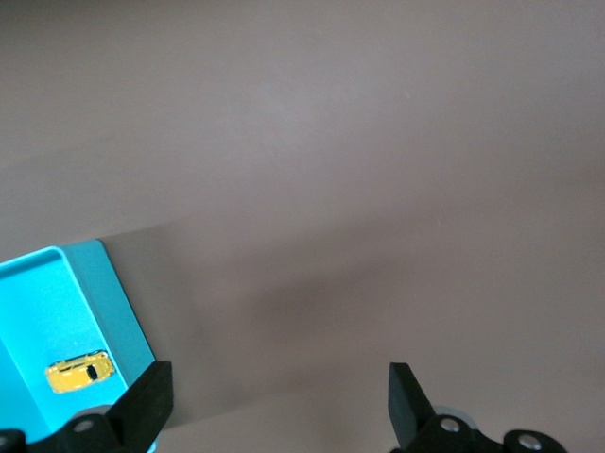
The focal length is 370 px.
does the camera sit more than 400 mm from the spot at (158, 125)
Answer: Yes.
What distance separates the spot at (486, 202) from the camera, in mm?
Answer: The spot at (486, 202) sits about 525 mm away.
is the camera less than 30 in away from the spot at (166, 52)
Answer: Yes.
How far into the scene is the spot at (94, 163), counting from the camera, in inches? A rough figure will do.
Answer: It's 20 in away.
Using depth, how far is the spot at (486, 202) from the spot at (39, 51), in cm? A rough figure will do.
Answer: roughly 65 cm
